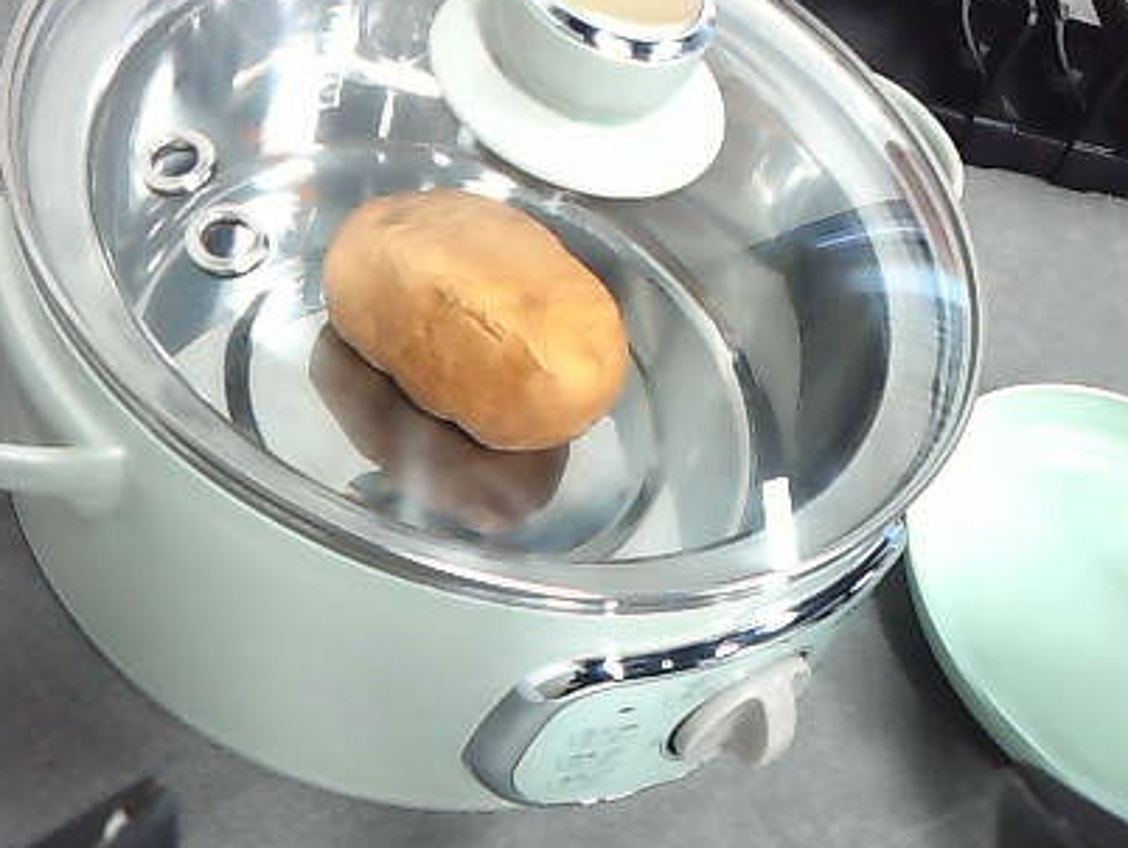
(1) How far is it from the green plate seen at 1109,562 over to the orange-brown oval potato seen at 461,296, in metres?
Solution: Approximately 0.304 m
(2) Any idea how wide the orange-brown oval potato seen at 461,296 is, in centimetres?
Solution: Approximately 6.2 cm
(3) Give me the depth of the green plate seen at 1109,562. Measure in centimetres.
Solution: Approximately 51.1 cm
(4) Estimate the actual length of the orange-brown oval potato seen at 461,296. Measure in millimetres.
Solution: Approximately 91 mm
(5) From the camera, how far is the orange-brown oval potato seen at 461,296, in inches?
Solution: Approximately 13.5 in
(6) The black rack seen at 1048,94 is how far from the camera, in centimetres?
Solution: Approximately 63.4 cm
